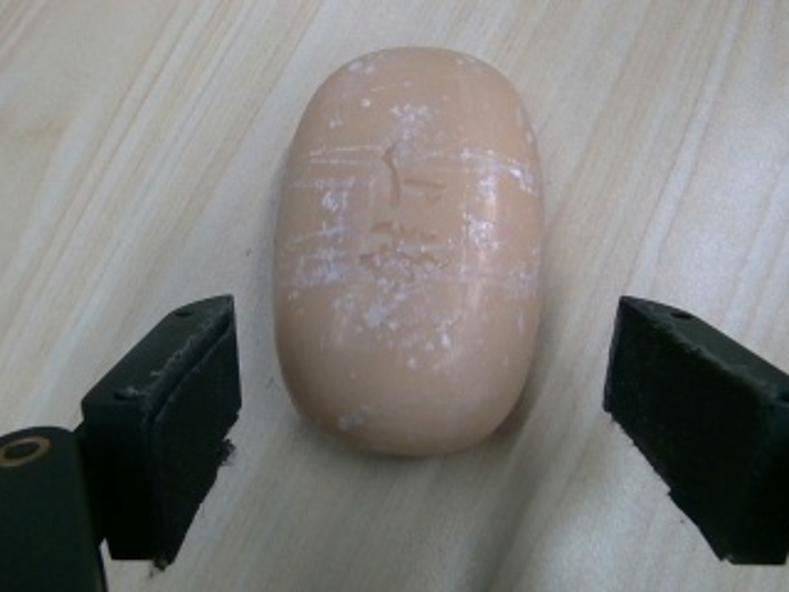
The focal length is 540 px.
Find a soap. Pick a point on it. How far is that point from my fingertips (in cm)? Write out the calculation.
Where the fingertips would meet: pixel (423, 331), depth ≈ 11.4 cm
Soap: pixel (408, 282), depth ≈ 10.5 cm
Forward = object depth − fingertip depth = 10.5 − 11.4 = -0.9 cm
Right of the fingertips ≈ -0.4 cm
Down from the fingertips ≈ -1.0 cm
Straight-line distance = √(forward² + right² + down²) = √((-0.9)² + (-0.4)² + (-1.0)²) = 1.4 cm
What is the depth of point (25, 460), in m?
0.062
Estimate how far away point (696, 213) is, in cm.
13.2
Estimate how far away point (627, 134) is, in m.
0.137
